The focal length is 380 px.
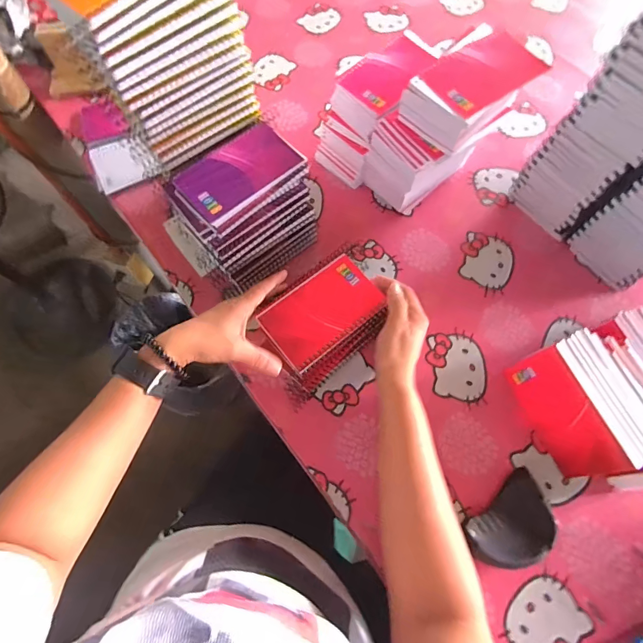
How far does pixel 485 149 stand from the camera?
0.59 m

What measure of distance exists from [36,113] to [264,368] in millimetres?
653

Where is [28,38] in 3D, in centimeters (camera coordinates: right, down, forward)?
(-49.1, -47.4, 63.8)

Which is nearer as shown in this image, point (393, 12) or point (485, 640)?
point (485, 640)

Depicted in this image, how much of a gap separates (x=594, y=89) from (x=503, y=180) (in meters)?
0.18

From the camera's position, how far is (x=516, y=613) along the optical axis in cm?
38.1

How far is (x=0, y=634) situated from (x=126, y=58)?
0.43 meters

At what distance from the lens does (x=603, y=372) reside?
0.39 m

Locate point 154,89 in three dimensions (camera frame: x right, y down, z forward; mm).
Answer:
(-156, -218, 357)

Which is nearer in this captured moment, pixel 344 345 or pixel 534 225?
pixel 344 345

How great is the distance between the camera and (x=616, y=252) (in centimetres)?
47.5

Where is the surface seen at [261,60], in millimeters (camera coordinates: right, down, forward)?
(-103, -449, 654)

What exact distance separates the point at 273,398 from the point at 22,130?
649mm

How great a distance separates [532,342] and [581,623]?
28.9cm

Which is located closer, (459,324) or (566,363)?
(566,363)

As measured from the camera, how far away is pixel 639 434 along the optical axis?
0.37 m

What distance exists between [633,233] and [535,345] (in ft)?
0.56

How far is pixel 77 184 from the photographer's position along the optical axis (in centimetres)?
79.2

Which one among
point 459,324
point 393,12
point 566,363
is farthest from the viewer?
point 393,12

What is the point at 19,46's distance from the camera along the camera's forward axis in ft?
2.08

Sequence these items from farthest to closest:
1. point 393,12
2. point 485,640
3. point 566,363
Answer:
1. point 393,12
2. point 566,363
3. point 485,640

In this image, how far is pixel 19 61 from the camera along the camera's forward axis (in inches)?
25.26

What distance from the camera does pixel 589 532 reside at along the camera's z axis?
407mm
